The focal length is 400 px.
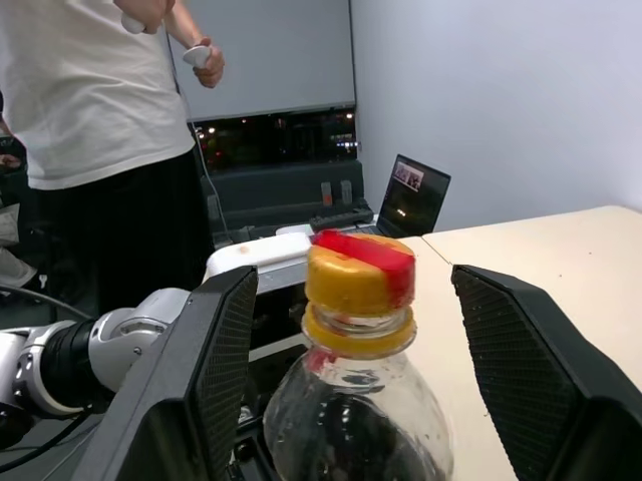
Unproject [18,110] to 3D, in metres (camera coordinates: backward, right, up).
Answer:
(-0.791, -0.602, 0.265)

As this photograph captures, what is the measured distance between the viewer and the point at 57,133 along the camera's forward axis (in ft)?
2.61

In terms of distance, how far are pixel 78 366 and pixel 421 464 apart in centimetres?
23.7

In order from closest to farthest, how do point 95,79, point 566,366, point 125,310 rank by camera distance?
point 566,366 → point 125,310 → point 95,79

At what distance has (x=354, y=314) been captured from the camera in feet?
0.29

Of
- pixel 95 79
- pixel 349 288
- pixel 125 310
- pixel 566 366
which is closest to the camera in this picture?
pixel 566 366

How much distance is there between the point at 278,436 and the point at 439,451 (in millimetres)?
48

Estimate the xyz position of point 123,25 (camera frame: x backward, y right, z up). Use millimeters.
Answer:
(-766, -377, 424)

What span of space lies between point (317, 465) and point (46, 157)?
924 mm

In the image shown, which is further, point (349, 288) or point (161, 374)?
point (349, 288)

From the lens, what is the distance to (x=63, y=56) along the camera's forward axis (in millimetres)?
759

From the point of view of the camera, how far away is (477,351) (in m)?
0.09

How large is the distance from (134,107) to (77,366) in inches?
28.45

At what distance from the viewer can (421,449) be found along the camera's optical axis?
10.8cm

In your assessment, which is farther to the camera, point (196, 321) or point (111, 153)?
point (111, 153)

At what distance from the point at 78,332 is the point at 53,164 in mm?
701

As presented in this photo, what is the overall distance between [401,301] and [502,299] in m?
0.02

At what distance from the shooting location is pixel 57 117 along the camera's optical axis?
2.596 ft

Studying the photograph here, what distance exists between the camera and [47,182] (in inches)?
32.33

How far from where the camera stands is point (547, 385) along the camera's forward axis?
65mm

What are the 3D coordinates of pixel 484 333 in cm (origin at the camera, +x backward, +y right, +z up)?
(-8.7, 3.7, -2.0)

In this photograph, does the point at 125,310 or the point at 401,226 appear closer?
the point at 125,310

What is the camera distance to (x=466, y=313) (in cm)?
9.4
